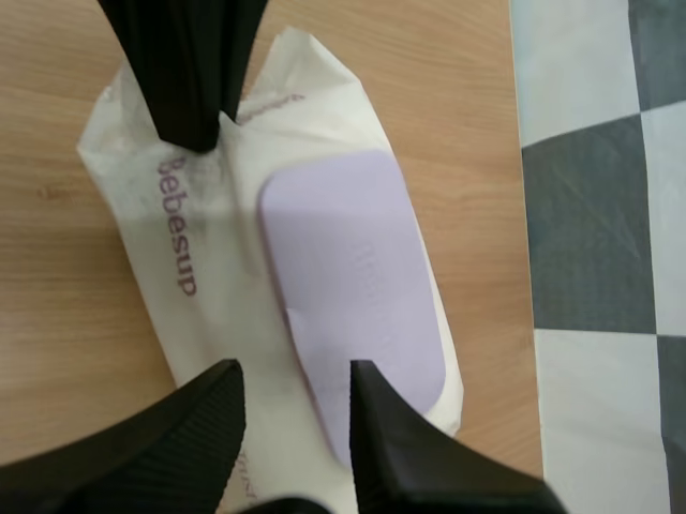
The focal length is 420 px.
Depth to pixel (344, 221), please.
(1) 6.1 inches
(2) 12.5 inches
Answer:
1
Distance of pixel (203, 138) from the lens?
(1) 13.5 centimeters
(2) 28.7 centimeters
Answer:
1
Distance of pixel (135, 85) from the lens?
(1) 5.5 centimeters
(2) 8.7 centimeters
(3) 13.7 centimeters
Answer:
3
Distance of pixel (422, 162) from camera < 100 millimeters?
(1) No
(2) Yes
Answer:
1
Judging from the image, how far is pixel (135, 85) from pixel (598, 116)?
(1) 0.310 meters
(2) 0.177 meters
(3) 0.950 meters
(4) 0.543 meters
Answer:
1
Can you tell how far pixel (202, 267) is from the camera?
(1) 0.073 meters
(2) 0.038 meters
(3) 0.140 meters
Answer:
3
